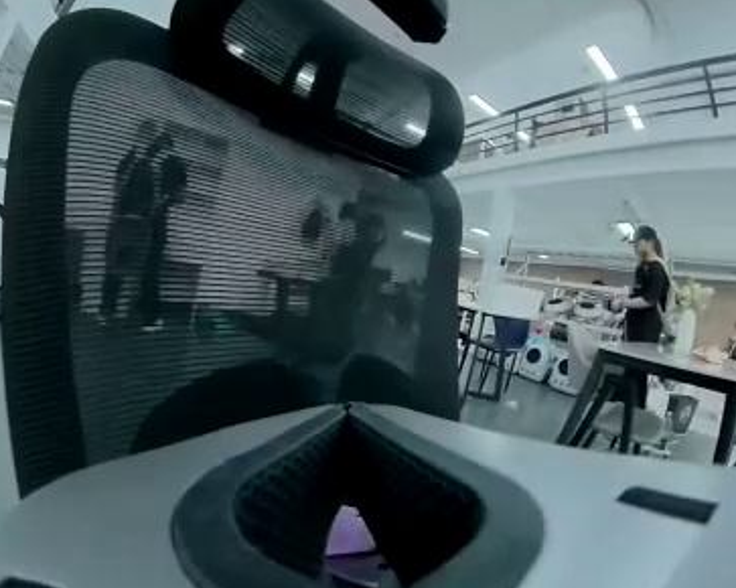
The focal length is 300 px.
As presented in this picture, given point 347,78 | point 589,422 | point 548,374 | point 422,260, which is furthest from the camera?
point 548,374

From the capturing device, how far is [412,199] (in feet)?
1.234

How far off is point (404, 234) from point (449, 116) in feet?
0.514

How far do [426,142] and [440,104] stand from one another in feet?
0.176

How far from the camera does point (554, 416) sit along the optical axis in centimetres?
217.7

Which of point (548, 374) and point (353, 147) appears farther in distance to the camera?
point (548, 374)

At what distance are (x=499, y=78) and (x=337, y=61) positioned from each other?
691.3 cm

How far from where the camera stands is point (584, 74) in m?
4.257

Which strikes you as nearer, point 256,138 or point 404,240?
point 256,138

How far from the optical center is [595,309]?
9.351 ft

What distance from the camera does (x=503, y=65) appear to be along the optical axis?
469.9 cm

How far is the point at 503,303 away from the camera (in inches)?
78.49

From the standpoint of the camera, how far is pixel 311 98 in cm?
26.2

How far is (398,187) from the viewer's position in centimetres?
36.4

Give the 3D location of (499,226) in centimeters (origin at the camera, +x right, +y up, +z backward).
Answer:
(169.7, 84.8, -370.7)

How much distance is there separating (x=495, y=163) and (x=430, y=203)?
13.179 ft

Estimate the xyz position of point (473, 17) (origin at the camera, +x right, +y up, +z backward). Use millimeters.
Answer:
(1852, 4547, -3800)

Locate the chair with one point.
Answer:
[230, 282]
